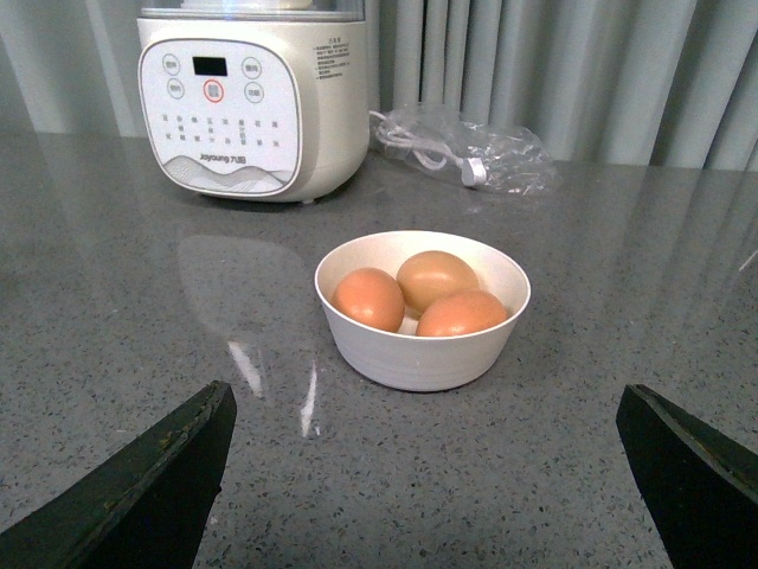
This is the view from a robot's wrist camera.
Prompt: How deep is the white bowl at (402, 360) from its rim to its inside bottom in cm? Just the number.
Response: 4.5

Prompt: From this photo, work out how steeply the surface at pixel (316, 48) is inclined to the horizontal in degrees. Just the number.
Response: 86

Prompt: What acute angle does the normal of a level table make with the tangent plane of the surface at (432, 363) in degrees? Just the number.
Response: 14

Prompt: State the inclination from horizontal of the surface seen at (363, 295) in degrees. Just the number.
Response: 17

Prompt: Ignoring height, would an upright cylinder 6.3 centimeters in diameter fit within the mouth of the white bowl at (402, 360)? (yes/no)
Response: Yes

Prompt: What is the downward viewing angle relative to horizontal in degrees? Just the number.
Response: 30

